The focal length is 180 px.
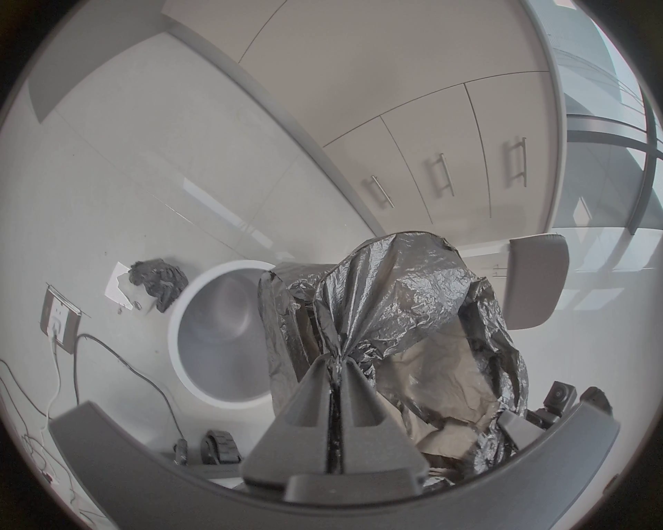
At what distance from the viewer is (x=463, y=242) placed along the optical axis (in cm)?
65.5

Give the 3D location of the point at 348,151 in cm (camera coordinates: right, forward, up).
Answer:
(5.5, 50.6, 36.0)

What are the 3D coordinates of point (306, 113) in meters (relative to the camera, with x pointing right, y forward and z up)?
(-0.072, 0.419, 0.444)

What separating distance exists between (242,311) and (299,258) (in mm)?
252

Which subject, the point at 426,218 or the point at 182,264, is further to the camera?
the point at 426,218

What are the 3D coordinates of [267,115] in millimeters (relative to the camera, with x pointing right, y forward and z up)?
(-221, 489, 525)

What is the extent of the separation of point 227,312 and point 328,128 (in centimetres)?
59.3

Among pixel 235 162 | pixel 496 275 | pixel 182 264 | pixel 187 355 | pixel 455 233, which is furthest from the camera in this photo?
pixel 496 275

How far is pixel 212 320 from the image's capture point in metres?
0.39

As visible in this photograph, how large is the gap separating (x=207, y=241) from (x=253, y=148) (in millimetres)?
323

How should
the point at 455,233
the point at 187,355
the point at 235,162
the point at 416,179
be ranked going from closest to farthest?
the point at 187,355
the point at 235,162
the point at 416,179
the point at 455,233

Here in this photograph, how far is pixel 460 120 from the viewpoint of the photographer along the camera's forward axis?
29.1 cm

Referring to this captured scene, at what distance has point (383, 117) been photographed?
0.37 metres

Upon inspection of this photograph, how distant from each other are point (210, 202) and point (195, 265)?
167mm

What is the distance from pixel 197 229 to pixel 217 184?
5.28 inches

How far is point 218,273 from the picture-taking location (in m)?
0.21

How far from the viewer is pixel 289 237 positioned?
57.4 cm

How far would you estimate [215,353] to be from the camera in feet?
1.09

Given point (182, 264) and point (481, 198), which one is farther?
point (481, 198)

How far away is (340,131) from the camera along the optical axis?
0.45m

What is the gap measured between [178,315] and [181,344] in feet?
0.24

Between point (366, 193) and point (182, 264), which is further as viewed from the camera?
point (366, 193)

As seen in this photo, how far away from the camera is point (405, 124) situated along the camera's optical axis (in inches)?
14.36
